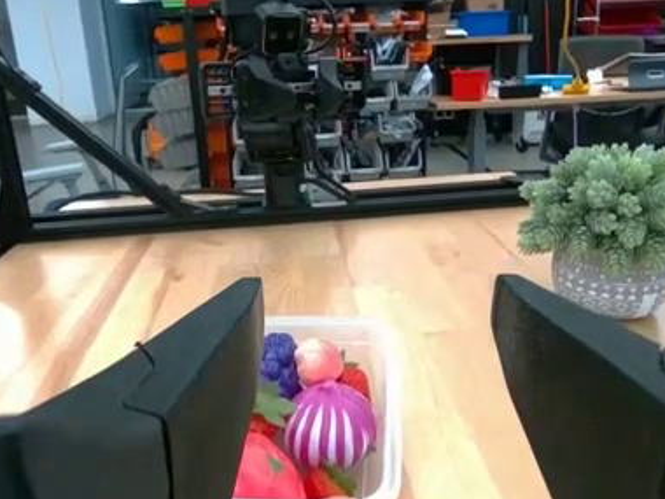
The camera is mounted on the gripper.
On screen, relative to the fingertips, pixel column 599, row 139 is higher.
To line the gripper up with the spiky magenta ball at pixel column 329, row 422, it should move 7 mm to the left and 166 mm down.
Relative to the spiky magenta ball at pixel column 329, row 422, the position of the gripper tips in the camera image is higher.
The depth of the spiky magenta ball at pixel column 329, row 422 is 310 mm.
